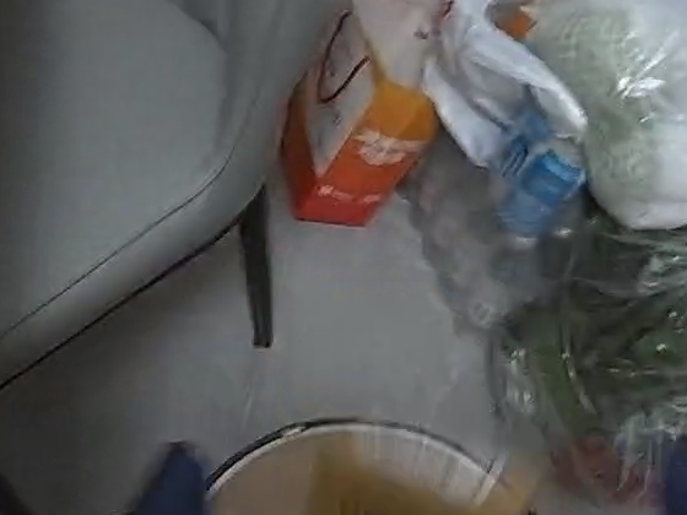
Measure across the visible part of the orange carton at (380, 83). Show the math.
Physical size ≈ 33.4 cm
Endpoints: (305, 220), (422, 10)
Size in the image = √((422 - 305)² + (220 - 10)²) = 240 px
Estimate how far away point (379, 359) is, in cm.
98.4
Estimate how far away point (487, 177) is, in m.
0.911
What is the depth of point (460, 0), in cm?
82.9
